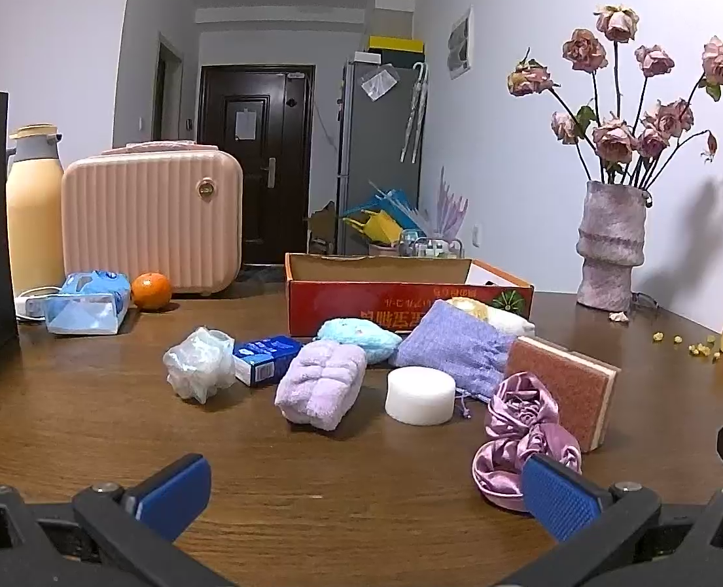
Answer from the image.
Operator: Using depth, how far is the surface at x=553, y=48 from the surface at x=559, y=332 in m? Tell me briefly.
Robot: They're about 1.24 m apart.
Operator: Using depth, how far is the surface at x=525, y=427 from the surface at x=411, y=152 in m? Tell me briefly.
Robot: They're about 3.24 m apart.
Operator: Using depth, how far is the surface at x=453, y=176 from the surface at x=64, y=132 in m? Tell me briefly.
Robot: They're about 2.40 m apart.
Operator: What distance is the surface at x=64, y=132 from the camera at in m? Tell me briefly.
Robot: That's 2.56 m.
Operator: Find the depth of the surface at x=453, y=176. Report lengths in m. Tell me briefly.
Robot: Approximately 2.62 m.
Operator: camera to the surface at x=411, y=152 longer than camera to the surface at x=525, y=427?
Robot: Yes
